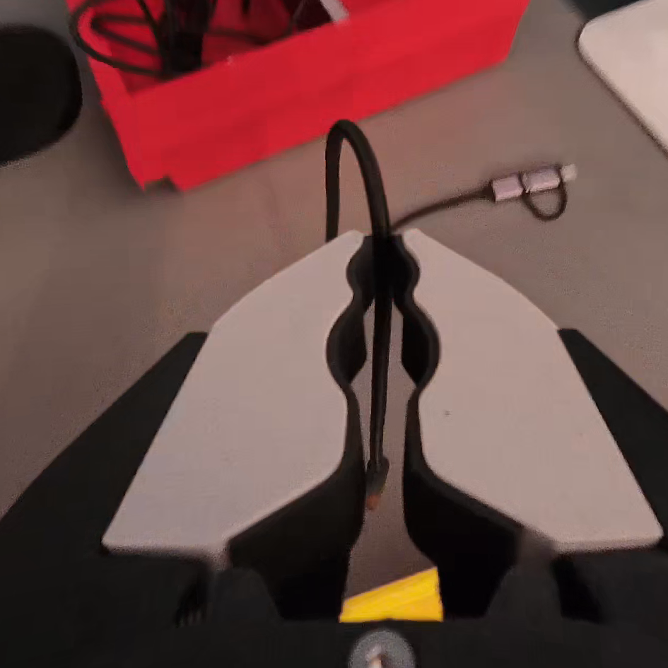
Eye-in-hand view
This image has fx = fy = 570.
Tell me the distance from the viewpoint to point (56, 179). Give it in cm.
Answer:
41.3 centimetres.
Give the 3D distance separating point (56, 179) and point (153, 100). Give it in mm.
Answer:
145 millimetres
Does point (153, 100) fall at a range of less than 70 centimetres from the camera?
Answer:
yes
